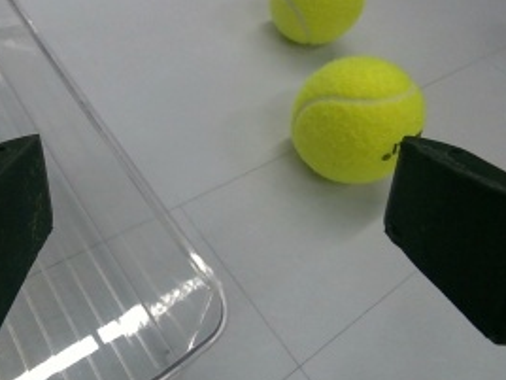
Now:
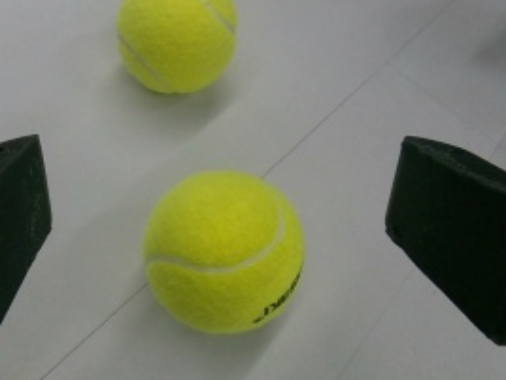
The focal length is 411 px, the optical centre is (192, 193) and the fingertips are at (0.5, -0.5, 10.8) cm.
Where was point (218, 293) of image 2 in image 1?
[362, 120]
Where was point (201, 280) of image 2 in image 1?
[350, 110]
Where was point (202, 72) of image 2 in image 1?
[338, 19]
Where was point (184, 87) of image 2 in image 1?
[319, 35]
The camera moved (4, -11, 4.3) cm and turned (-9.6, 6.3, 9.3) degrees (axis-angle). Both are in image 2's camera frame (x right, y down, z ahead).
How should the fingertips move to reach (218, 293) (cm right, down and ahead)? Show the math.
In image 1: (362, 120)
Lens distortion: small
With the camera's turn undone = (362, 120) rotated by (9.6, -6.3, -9.3) degrees = (299, 27)
Shift in y = 27 - 293 = -266 px
Pixels from centre = 27 - 193 = -166 px
Depth = (focal length * move down - pixels from centre * move ahead) / shift = (411 * (-11) - (-166) * 4.3) / (-266) = (-4521 - (-713.8)) / (-266) = -3807.2 / (-266) = 14.3 cm
Right of the camera = (x - centre x) * depth / focal length = (218 - 192) * 14.3 / 411 = 0.9 cm
Down from the camera = (y - centre y) * depth / focal length = (293 - 193) * 14.3 / 411 = 3.5 cm
Offset = (right, down, depth) - fingertips = (0.9, 3.5, 14.3) - (0.5, -0.5, 10.8) = (0.4, 4.0, 3.5) cm
Would the fingertips close on that exact spot? no
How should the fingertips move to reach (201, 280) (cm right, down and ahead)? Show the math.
In image 1: (350, 110)
Lens distortion: small
With the camera's turn undone = (350, 110) rotated by (9.6, -6.3, -9.3) degrees = (286, 18)
Shift in y = 18 - 280 = -262 px
Pixels from centre = 18 - 193 = -175 px
Depth = (focal length * move down - pixels from centre * move ahead) / shift = (411 * (-11) - (-175) * 4.3) / (-262) = (-4521 - (-752.5)) / (-262) = -3768.5 / (-262) = 14.4 cm
Right of the camera = (x - centre x) * depth / focal length = (201 - 192) * 14.4 / 411 = 0.3 cm
Down from the camera = (y - centre y) * depth / focal length = (280 - 193) * 14.4 / 411 = 3.0 cm
Offset = (right, down, depth) - fingertips = (0.3, 3.0, 14.4) - (0.5, -0.5, 10.8) = (-0.2, 3.5, 3.6) cm
Would the fingertips close on that exact spot? no
